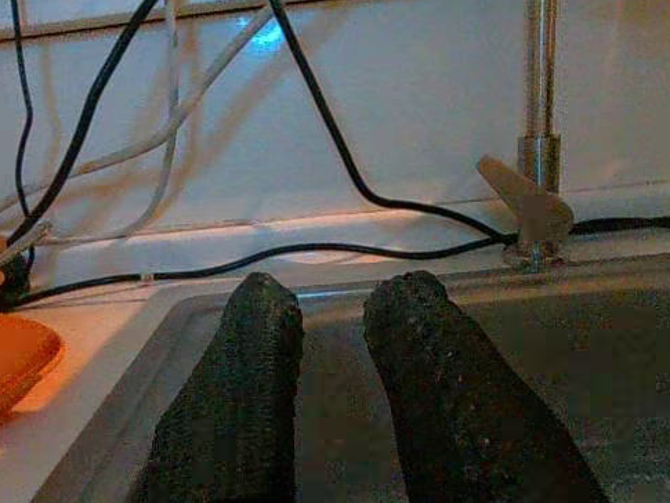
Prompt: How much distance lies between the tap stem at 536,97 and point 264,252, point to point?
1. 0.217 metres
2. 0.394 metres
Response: 1.

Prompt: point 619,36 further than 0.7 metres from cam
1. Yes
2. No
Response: 2.

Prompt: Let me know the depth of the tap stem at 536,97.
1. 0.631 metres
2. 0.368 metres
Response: 2.

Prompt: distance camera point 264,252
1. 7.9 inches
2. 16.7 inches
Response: 2.

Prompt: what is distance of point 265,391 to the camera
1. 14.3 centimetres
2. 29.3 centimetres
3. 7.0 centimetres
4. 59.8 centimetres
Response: 3.

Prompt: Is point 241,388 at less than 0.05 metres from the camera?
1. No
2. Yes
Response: 1.

